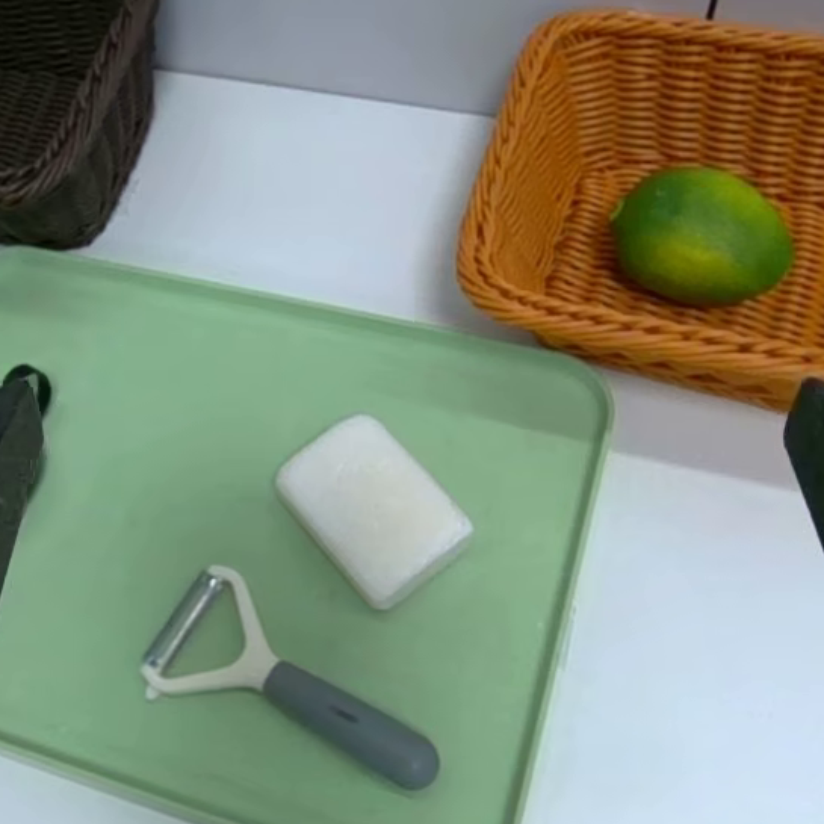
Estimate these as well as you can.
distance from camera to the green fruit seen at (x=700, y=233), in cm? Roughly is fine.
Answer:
46cm
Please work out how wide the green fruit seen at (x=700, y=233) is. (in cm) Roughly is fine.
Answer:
8cm
